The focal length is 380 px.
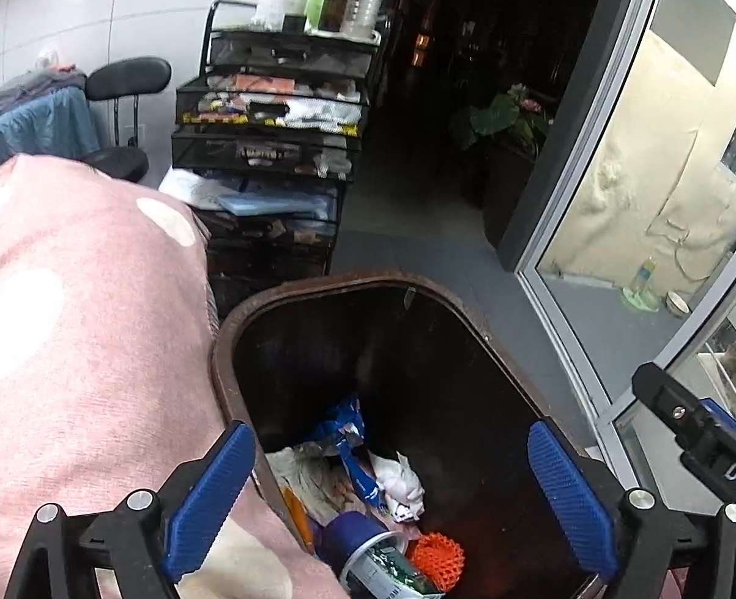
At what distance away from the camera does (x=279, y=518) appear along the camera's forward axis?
0.500 feet

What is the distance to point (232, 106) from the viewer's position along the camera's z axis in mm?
555

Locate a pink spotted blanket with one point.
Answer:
[43,350]

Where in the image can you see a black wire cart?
(275,111)

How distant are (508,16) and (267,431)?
10.602 ft

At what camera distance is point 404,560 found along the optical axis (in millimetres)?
315

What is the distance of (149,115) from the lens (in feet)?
3.301

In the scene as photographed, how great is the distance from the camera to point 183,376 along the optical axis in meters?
0.188

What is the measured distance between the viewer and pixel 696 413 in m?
0.099

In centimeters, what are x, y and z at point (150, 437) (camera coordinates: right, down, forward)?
(-9.6, 5.8, 13.6)

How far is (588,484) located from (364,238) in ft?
5.273

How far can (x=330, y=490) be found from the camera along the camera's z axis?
1.316 feet

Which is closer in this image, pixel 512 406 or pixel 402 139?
pixel 512 406

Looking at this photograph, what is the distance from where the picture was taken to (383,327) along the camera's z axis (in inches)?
13.78

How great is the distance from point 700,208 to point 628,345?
97.0 centimetres

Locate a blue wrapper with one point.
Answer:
(352, 448)

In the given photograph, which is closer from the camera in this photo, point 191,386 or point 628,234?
point 191,386

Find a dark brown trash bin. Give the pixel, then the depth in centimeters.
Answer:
(330, 292), 30.4 centimeters

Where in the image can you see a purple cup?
(347, 536)

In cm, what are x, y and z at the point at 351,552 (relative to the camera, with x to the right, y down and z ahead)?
(-2.0, 24.2, 30.3)

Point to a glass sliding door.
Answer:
(667, 166)

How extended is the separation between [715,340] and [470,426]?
0.949 m

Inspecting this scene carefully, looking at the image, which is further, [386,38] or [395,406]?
[386,38]
